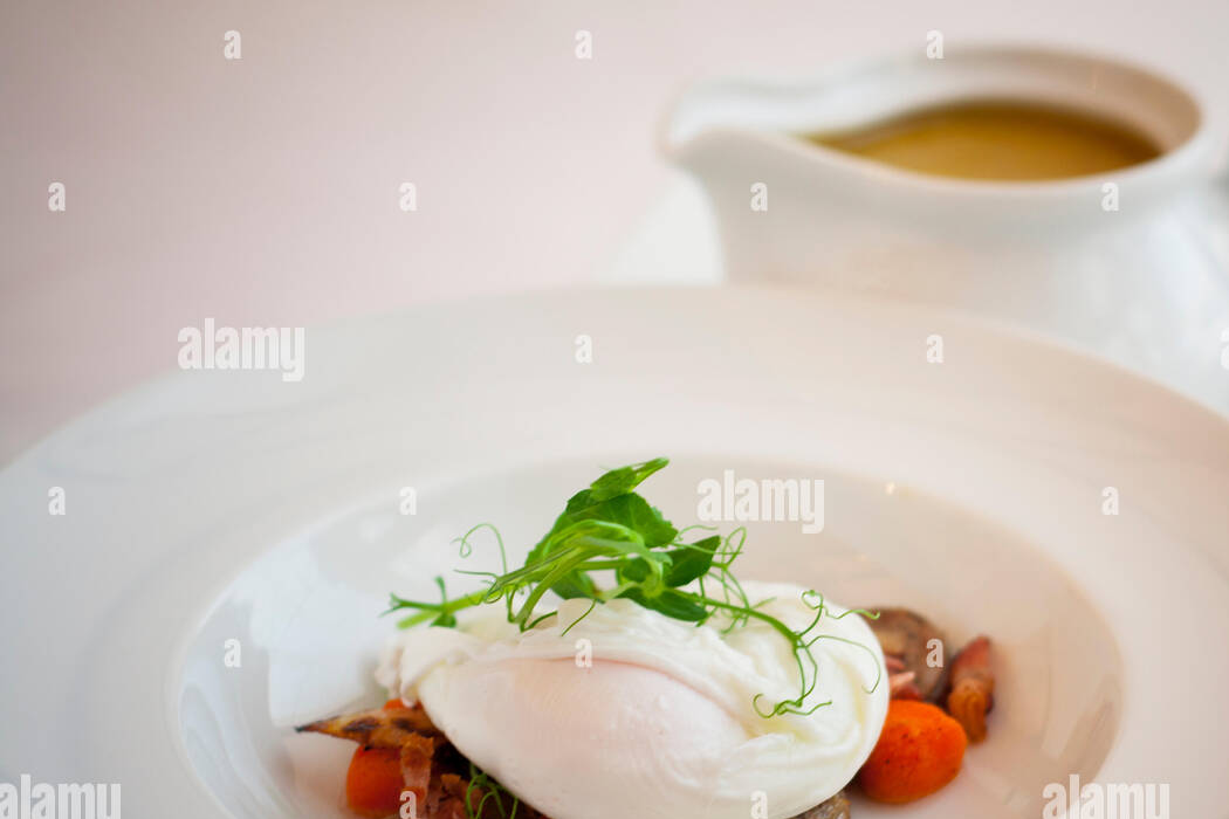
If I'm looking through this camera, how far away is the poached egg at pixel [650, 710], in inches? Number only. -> 13.2
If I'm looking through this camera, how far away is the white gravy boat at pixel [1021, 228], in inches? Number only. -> 16.7
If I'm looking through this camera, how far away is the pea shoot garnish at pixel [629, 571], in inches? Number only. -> 13.6
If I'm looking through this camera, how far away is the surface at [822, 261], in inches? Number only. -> 17.5
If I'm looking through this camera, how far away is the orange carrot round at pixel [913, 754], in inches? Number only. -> 14.1
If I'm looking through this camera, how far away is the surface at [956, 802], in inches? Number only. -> 14.3
